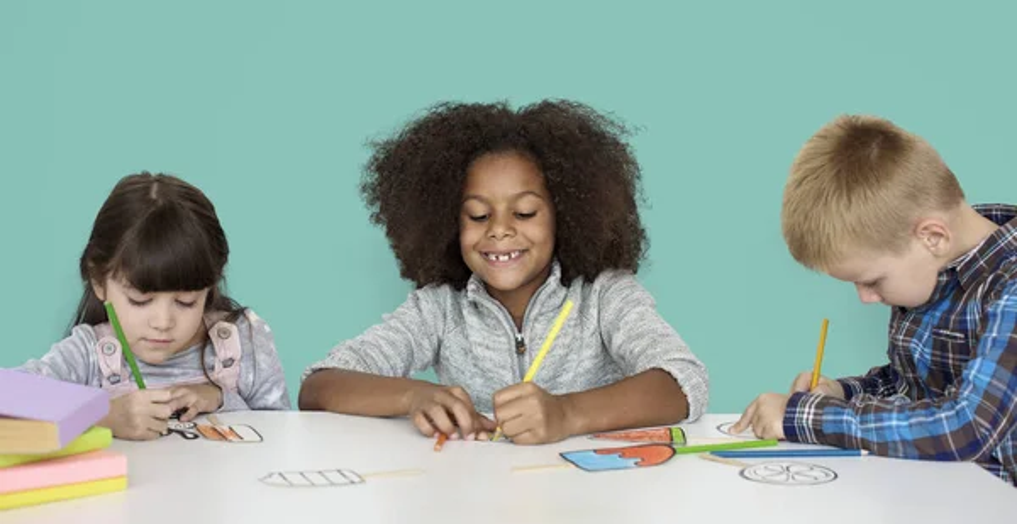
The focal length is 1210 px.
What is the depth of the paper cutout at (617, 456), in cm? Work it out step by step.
Edges: (563, 460), (676, 450)
True span parallel to the image plane ≈ 10.5 cm
Apparent span = √((676 - 563)² + (460 - 450)²) = 113 px
Depth = focal length · true span / apparent span = 1210 · 10.5 / 113 = 112.4 cm
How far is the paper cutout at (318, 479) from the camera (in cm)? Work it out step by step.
Edges: (259, 480), (363, 476)
True span parallel to the image plane ≈ 8.9 cm
Apparent span = √((363 - 259)² + (480 - 476)²) = 104 px
Depth = focal length · true span / apparent span = 1210 · 8.9 / 104 = 103.5 cm
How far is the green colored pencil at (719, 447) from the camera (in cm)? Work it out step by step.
Edges: (675, 450), (778, 441)
True span parallel to the image plane ≈ 9.9 cm
Apparent span = √((778 - 675)² + (450 - 441)²) = 103 px
Depth = focal length · true span / apparent span = 1210 · 9.9 / 103 = 116.3 cm
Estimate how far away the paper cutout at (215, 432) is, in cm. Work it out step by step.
Edges: (167, 429), (262, 435)
True span parallel to the image plane ≈ 9.9 cm
Apparent span = √((262 - 167)² + (435 - 429)²) = 95 px
Depth = focal length · true span / apparent span = 1210 · 9.9 / 95 = 126.1 cm
